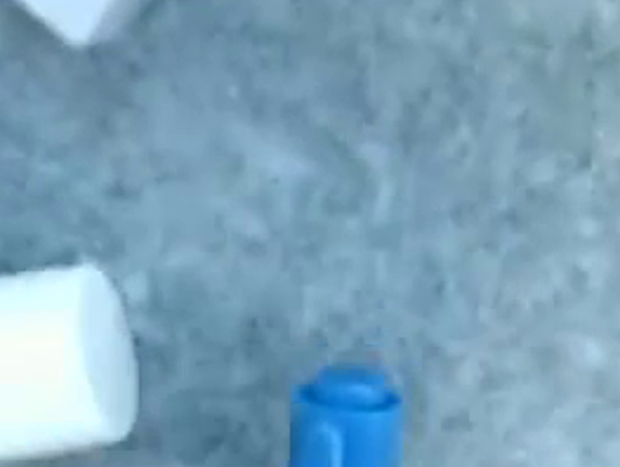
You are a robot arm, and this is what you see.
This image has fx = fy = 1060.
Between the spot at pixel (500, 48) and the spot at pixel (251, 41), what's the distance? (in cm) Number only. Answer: 2.7
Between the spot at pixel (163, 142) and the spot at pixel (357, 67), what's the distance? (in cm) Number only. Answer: 2.3
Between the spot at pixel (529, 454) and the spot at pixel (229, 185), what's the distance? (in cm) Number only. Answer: 4.9
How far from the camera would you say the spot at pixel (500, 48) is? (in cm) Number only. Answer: 11.8
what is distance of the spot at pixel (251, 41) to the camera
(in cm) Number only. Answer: 12.0
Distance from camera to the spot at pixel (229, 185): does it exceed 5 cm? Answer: Yes
